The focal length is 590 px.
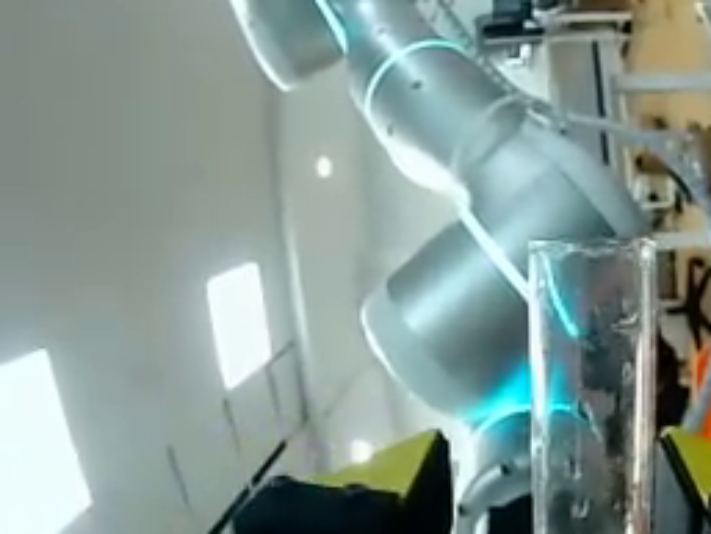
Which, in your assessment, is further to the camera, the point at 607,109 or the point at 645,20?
the point at 645,20

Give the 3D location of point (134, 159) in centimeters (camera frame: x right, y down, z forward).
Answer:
(-100.8, -43.7, 245.6)

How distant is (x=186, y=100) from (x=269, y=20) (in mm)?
2516

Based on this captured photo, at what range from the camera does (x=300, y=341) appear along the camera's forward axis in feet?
13.229

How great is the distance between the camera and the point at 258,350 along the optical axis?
347.1 cm

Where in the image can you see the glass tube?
(593, 355)

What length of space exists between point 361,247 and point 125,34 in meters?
3.380

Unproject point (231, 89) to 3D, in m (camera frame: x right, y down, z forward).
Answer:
(-0.776, -0.994, 3.311)

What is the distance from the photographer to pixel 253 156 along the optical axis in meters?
3.613

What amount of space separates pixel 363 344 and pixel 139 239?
10.345ft

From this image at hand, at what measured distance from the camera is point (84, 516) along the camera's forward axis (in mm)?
1918

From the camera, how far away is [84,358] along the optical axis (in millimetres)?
2095

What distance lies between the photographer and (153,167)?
2.603 meters

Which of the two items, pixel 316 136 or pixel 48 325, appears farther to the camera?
pixel 316 136

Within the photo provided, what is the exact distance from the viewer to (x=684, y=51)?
108.79 inches

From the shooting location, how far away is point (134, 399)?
7.756ft

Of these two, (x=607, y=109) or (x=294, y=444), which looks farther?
(x=294, y=444)

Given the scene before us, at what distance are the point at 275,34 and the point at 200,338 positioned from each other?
255.2cm
